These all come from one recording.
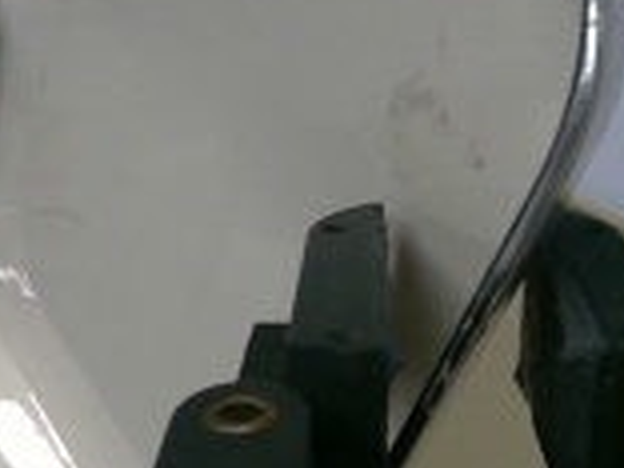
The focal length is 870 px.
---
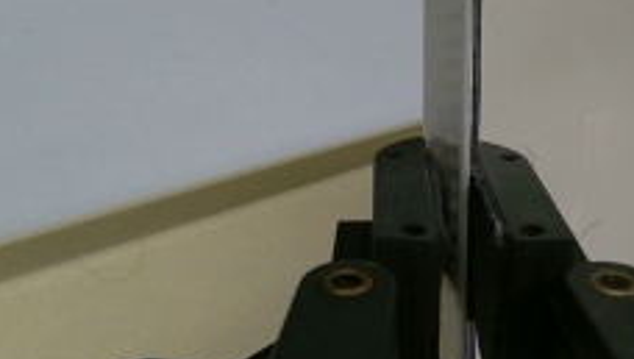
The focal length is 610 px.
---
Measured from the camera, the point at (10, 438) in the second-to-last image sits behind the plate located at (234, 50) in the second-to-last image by 38 millimetres.
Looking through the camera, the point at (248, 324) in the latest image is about 205 millimetres away.
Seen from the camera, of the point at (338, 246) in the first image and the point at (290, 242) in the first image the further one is the point at (290, 242) in the first image.
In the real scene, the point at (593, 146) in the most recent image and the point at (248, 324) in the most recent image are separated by 123 millimetres, point to point.
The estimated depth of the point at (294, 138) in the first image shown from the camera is 127 millimetres.
